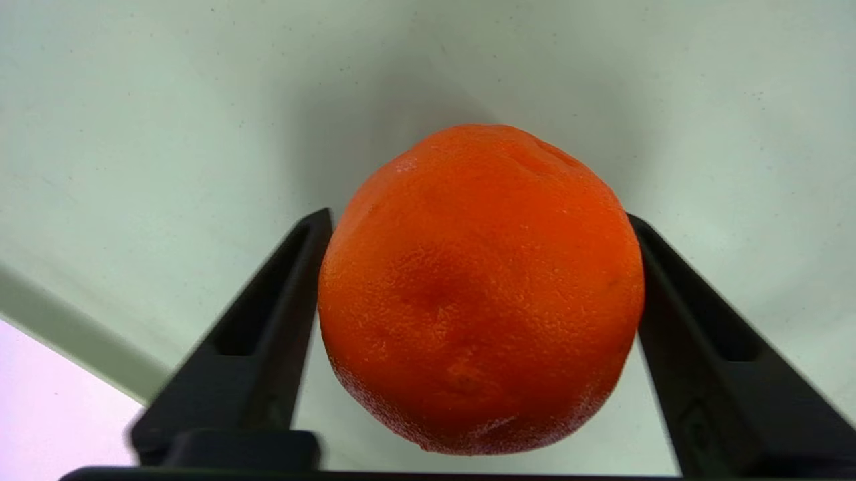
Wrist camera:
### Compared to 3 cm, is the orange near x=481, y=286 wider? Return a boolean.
True

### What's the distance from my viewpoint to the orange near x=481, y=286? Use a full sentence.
In this image, the depth of the orange near x=481, y=286 is roughly 6.7 cm.

